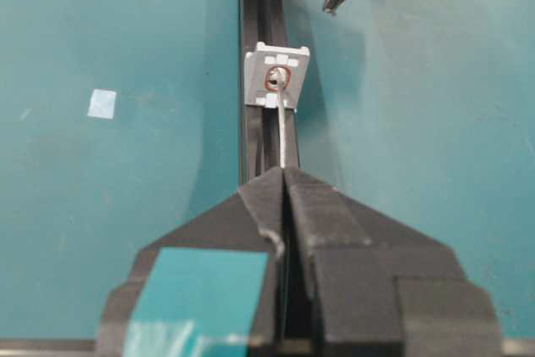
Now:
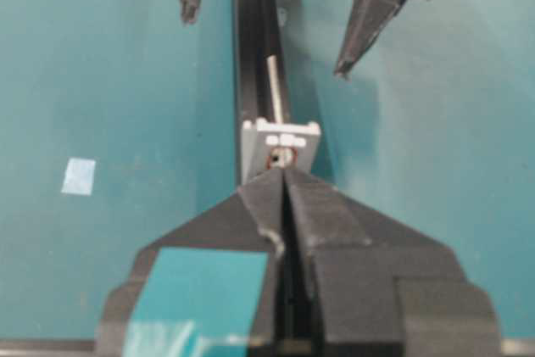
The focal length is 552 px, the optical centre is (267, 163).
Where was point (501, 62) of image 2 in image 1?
[483, 20]
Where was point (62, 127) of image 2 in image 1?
[87, 63]
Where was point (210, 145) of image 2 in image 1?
[216, 82]
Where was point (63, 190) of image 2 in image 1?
[89, 114]
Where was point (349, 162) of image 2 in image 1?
[338, 101]
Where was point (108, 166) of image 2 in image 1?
[127, 97]
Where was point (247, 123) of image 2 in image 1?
[249, 53]
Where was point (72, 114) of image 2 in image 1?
[95, 53]
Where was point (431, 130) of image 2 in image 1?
[413, 77]
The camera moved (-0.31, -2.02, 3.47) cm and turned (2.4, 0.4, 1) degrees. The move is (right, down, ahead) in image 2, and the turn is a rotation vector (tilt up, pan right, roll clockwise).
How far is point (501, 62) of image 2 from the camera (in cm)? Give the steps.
Match in image 1: (483, 20)
Lens distortion: small
Corrected for the turn = (483, 20) rotated by (-2.4, -0.4, -1) degrees = (474, 41)
Shift in x = 474 - 501 = -27 px
Pixels from centre = 474 - 267 = 207 px
Depth = (focal length * move right - pixels from centre * move ahead) / shift = (552 * (-0.31) - 207 * 3.47) / (-27) = (-171.12 - 718.29) / (-27) = -889.41 / (-27) = 32.9 cm
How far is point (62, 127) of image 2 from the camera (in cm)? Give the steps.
Match in image 1: (87, 63)
Lens distortion: small
Corrected for the turn = (87, 63) rotated by (-2.4, -0.4, -1) degrees = (82, 90)
Shift in y = 90 - 127 = -37 px
Pixels from centre = 90 - 163 = -73 px
Depth = (focal length * move down - pixels from centre * move ahead) / shift = (552 * (-2.02) - (-73) * 3.47) / (-37) = (-1115.04 - (-253.31)) / (-37) = -861.73 / (-37) = 23.3 cm
